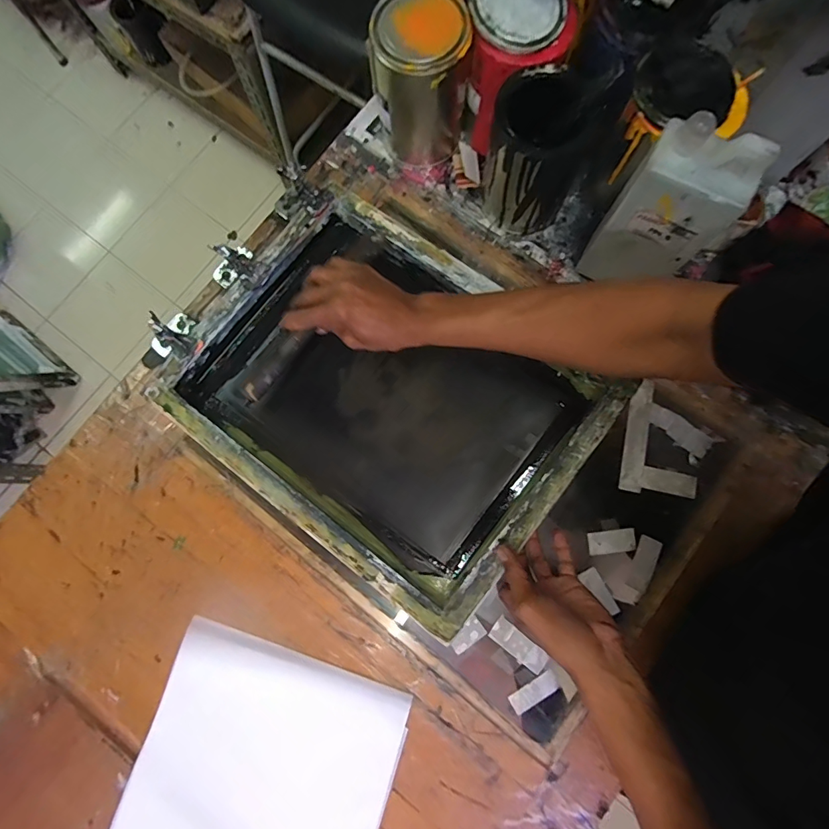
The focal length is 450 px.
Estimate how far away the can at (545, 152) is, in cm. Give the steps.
Opposite edges: (554, 69), (524, 236)
Real span ≈ 20.0 cm
Span in pixels = √((554 - 524)² + (236 - 69)²) = 170 px
Distance from the camera = focal length · real span / span in pixels = 450 · 20.0 / 170 = 52.9 cm
